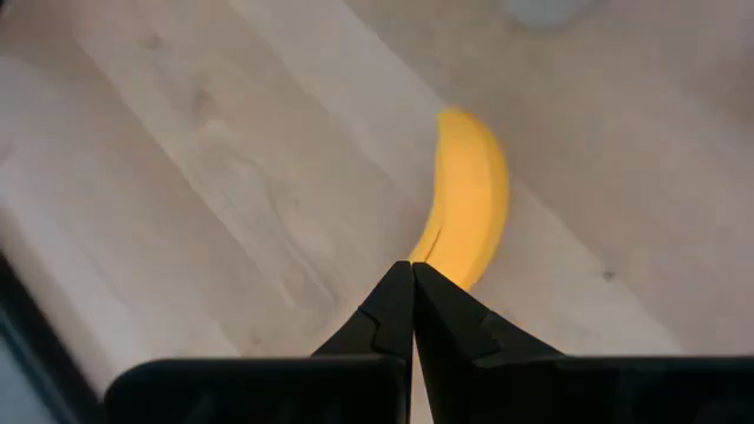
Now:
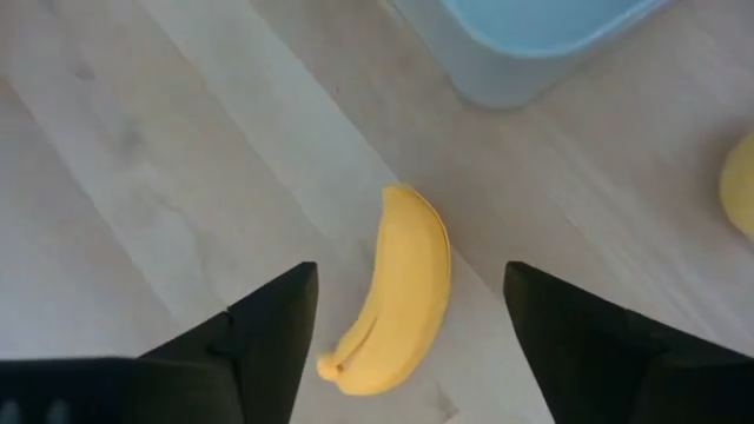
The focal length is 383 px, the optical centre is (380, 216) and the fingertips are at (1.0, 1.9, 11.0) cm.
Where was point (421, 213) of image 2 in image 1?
[474, 128]
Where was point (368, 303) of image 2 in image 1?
[431, 218]
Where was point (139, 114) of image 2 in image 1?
[207, 75]
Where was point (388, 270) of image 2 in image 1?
[448, 184]
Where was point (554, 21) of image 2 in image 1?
out of view
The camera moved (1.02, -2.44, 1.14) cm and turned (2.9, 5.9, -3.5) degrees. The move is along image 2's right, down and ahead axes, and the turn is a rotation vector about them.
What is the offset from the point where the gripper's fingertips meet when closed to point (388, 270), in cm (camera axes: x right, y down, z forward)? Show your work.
Match in image 1: (448, 184)
Lens distortion: small
With the camera's turn undone = (448, 184) rotated by (-2.9, -5.9, 3.5) degrees = (409, 207)
Disparity in y = 207 - 270 = -63 px
Pixels from centre = 207 - 216 = -9 px
Depth = (focal length * move down - pixels from centre * move ahead) / disparity = (383 * (-2.44) - (-9) * 1.14) / (-63) = (-934.52 - (-10.26)) / (-63) = -924.26 / (-63) = 14.7 cm
Right of the camera = (x - centre x) * depth / focal length = (388 - 380) * 14.7 / 383 = 0.3 cm
Down from the camera = (y - centre y) * depth / focal length = (270 - 216) * 14.7 / 383 = 2.1 cm
Offset = (right, down, depth) - fingertips = (0.3, 2.1, 14.7) - (1.0, 1.9, 11.0) = (-0.7, 0.2, 3.7) cm
If I closed now, would that point be between the fingertips? no
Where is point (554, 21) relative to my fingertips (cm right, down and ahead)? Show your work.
Match in image 1: out of view, so can't triangulate
Depth by eye ~ 15.9 cm
Right of the camera = (x - centre x) * depth / focal length = (554 - 380) * 15.9 / 383 = 7.2 cm
Down from the camera = (y - centre y) * depth / focal length = (21 - 216) * 15.9 / 383 = -8.1 cm
Offset = (right, down, depth) - fingertips = (7.2, -8.1, 15.9) - (1.0, 1.9, 11.0) = (6.2, -10.0, 4.9) cm
If I closed now, would that point be between the fingertips? no
